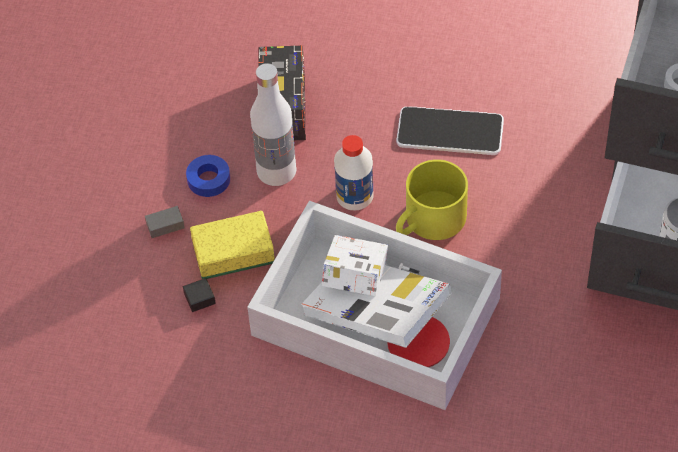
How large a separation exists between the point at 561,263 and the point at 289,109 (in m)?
0.454

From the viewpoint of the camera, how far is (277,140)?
2.656 m

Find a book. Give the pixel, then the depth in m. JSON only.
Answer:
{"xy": [383, 311], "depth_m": 2.528}

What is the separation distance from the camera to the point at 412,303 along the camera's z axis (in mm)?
2529

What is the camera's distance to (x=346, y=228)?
262.4cm

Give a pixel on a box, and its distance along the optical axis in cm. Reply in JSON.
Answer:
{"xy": [354, 265], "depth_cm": 254.6}

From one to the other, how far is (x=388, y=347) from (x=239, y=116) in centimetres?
48.6

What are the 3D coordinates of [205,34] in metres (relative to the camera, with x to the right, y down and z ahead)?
(-0.215, -0.307, 2.923)

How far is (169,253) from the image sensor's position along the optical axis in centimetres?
267.9

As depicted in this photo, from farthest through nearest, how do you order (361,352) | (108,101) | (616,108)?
(108,101)
(361,352)
(616,108)

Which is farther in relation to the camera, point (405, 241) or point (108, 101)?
point (108, 101)

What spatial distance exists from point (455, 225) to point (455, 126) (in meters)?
0.199

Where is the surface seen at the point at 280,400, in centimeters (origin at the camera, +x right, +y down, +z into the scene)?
(-8.2, 24.2, 253.0)

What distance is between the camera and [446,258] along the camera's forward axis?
2.570 m

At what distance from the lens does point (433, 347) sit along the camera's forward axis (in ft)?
8.390

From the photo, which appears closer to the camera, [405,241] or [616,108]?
[616,108]

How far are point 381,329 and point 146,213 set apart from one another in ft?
1.454

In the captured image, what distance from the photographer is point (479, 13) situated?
115.39 inches

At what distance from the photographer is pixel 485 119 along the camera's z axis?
2794 millimetres
